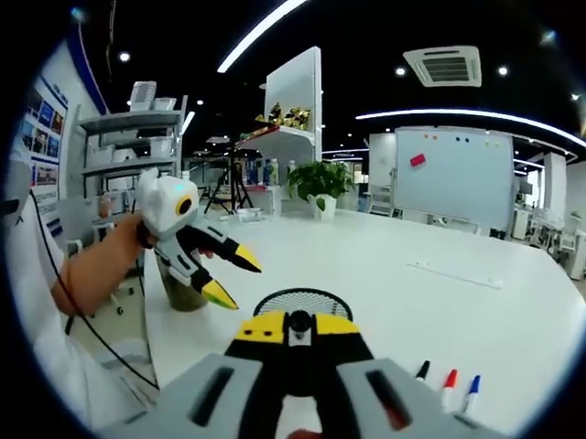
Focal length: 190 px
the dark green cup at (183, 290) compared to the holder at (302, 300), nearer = holder
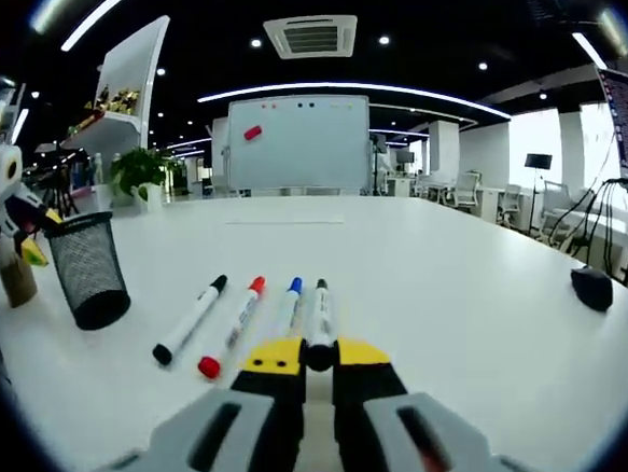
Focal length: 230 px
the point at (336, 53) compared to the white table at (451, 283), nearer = white table at (451, 283)
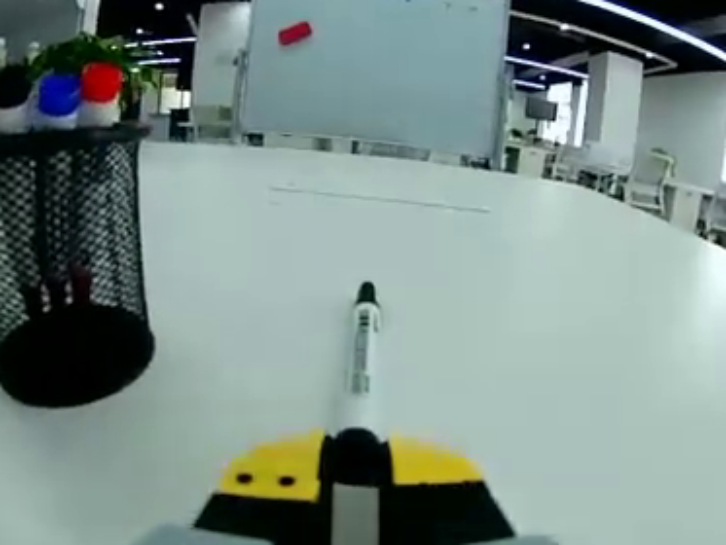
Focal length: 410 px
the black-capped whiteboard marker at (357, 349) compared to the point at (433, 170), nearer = black-capped whiteboard marker at (357, 349)
